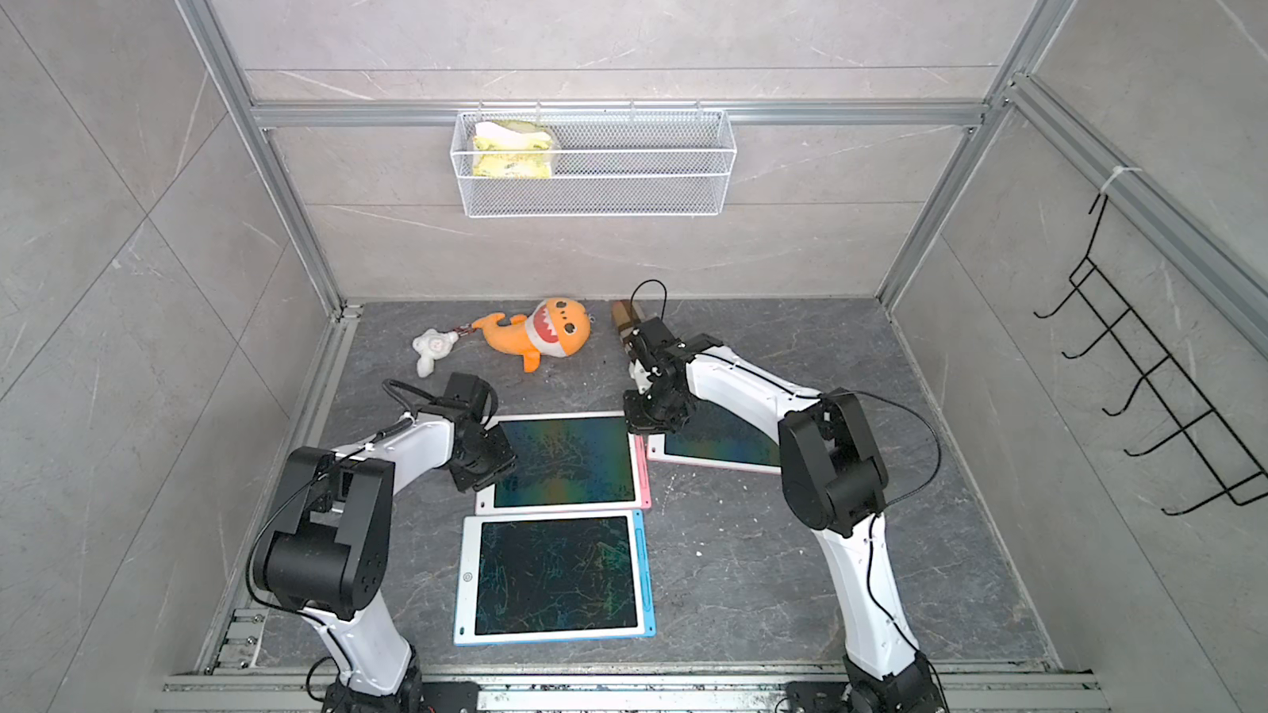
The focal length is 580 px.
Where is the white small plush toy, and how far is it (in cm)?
(431, 346), 110.0 cm
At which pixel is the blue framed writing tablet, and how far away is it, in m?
(529, 577), 0.860 m
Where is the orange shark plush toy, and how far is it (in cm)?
(555, 327), 107.1 cm
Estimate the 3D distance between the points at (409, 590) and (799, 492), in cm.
58.1
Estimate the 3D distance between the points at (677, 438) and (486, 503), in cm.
34.3
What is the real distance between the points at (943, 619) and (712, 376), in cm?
51.5
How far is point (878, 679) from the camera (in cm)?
64.3
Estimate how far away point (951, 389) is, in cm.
109.6
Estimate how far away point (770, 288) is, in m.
1.243
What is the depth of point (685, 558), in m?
0.886
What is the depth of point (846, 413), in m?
0.600
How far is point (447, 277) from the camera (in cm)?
122.7
